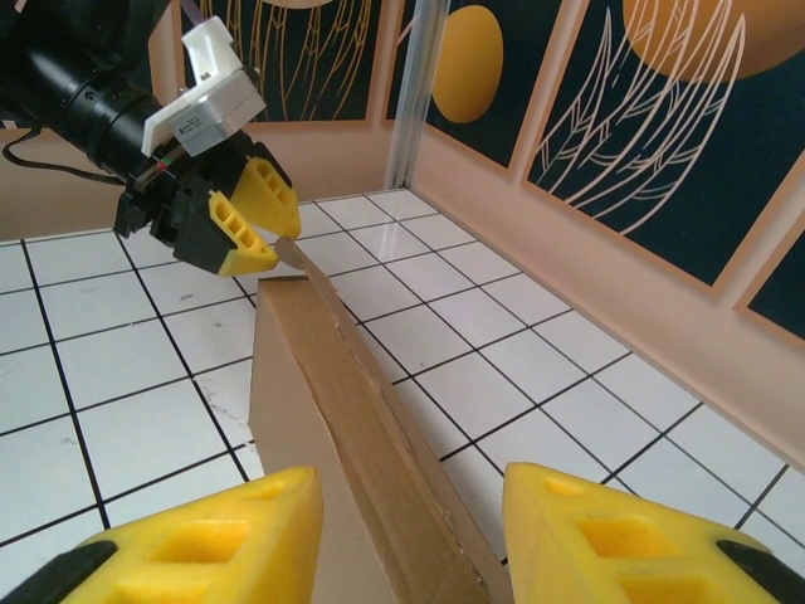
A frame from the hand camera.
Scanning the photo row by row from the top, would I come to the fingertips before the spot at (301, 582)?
Yes

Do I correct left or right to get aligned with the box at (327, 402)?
Left

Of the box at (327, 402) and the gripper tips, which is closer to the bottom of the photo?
The gripper tips

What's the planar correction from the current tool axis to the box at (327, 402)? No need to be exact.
Left 4 cm, then down 10 cm

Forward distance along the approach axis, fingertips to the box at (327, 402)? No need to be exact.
15 cm

